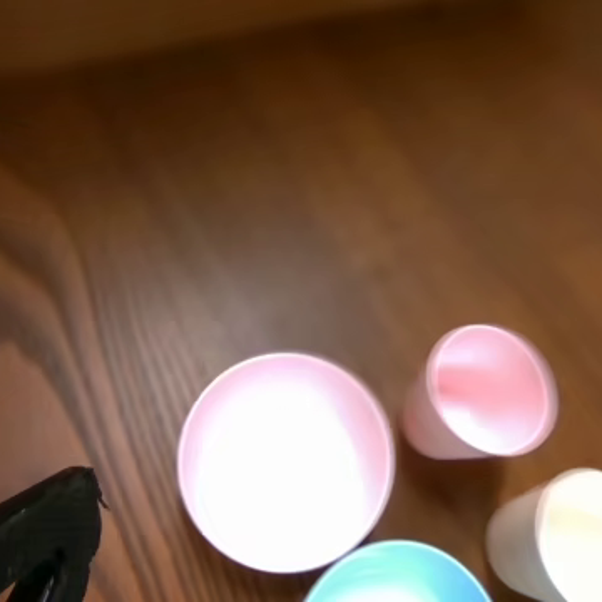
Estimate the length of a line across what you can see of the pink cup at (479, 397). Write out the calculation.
Actual size ≈ 7.9 cm
Opposite edges: (479, 325), (479, 459)
Size in the image = 459 - 325 = 134 px
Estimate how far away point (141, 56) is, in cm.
45.9
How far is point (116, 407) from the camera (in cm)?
33.4
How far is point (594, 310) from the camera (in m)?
0.47
